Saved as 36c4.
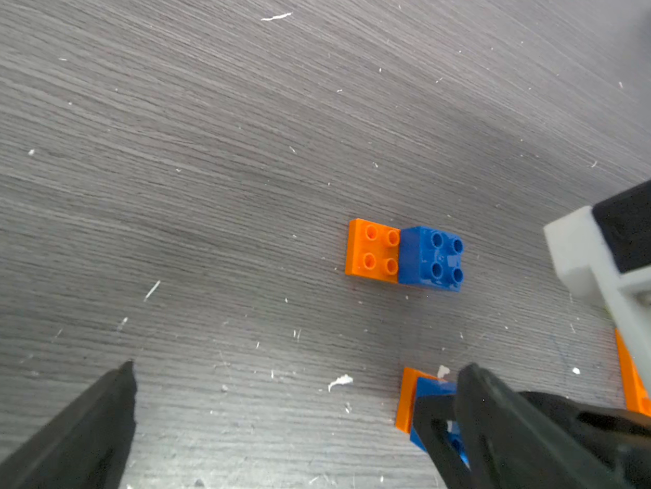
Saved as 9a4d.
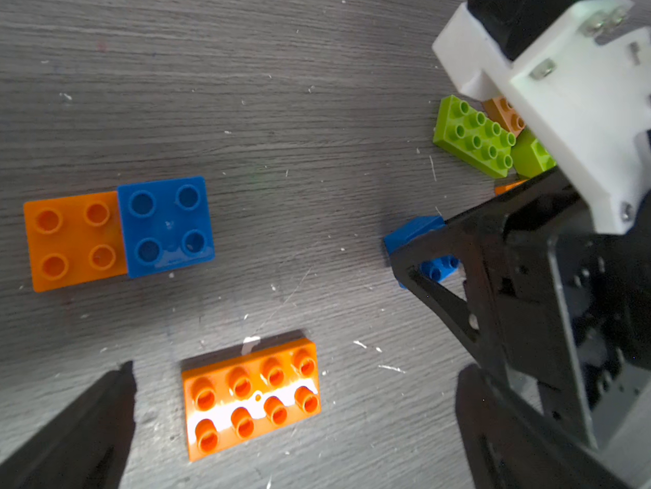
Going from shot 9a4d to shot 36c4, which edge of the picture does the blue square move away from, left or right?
left
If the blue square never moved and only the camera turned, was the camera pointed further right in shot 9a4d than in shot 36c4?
yes
